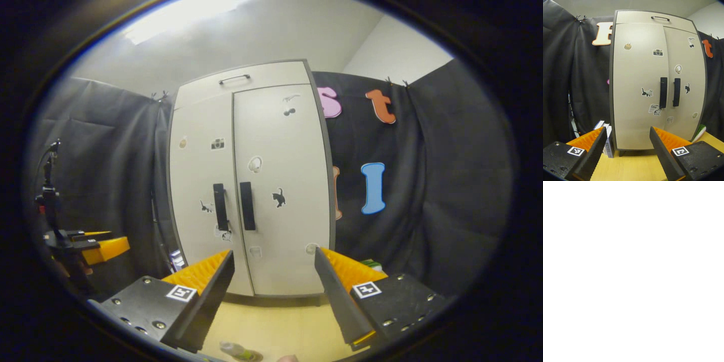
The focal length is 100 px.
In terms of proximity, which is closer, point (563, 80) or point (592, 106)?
point (563, 80)

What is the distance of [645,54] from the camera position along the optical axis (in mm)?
378

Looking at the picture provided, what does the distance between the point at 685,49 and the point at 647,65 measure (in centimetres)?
24.3

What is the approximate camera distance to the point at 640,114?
1.327ft

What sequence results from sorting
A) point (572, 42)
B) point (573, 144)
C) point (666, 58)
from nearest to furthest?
point (573, 144) < point (666, 58) < point (572, 42)

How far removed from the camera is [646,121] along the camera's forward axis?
1.346ft

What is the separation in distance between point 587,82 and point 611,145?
23.20 inches

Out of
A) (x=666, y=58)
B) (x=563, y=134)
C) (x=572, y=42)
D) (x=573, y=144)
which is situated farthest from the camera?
(x=572, y=42)

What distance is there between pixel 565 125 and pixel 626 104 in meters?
0.589

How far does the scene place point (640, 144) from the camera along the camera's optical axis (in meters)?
0.430

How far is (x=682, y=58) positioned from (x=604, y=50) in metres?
0.611

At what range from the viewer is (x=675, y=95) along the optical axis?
1.303ft

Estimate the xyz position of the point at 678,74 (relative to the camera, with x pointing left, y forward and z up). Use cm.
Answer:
(-21.4, 40.1, 8.1)

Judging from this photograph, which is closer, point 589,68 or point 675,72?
point 675,72

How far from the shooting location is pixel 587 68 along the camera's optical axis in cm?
70.9

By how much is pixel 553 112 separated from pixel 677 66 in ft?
2.614

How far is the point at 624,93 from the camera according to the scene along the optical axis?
392mm

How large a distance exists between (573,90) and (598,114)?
324mm

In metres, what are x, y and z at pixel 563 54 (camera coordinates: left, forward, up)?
(0.519, 0.511, 0.298)

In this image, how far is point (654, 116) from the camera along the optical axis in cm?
40.7

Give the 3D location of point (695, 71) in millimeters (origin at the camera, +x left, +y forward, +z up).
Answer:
(-323, 405, 107)

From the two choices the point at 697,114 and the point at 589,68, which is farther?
the point at 589,68

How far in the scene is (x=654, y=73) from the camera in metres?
0.387
